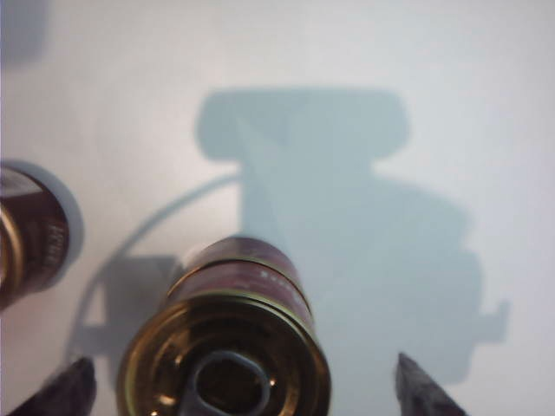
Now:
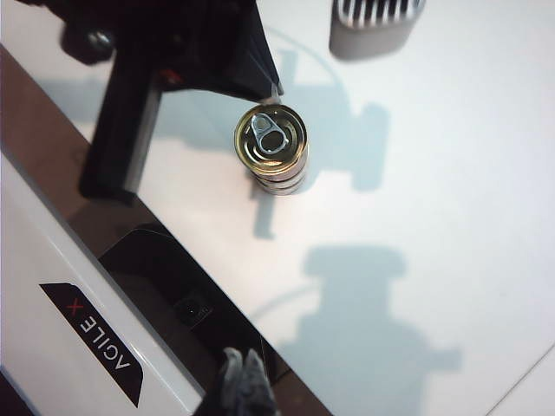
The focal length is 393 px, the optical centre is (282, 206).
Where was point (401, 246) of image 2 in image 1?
out of view
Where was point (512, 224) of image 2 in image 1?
out of view
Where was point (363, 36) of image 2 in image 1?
moved
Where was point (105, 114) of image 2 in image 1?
moved
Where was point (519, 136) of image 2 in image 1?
out of view
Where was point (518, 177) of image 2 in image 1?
out of view
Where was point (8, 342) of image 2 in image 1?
out of view
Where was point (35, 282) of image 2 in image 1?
out of view
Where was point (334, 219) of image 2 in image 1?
out of view
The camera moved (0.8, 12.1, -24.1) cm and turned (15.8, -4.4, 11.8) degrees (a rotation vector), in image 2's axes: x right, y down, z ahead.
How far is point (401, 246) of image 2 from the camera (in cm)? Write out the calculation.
In image 1: out of view, so can't triangulate
Depth by eye ≈ 38.0 cm
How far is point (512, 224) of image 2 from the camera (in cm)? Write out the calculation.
In image 1: out of view, so can't triangulate
Depth by eye ≈ 37.9 cm
